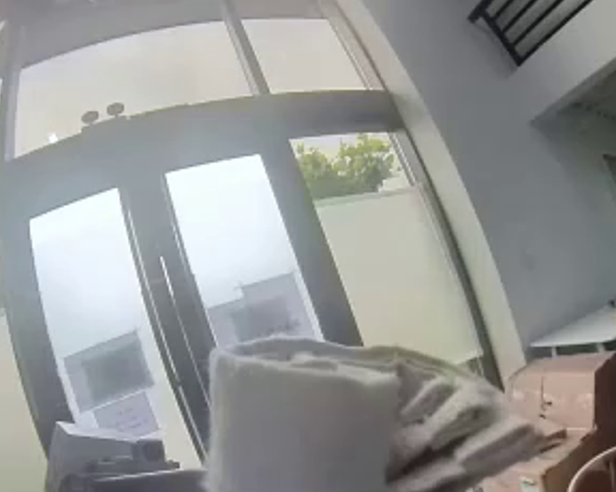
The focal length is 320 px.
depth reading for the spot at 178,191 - 6.3 ft
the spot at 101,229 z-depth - 5.7 ft
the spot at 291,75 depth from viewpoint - 8.1 ft
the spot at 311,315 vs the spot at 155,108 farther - the spot at 155,108
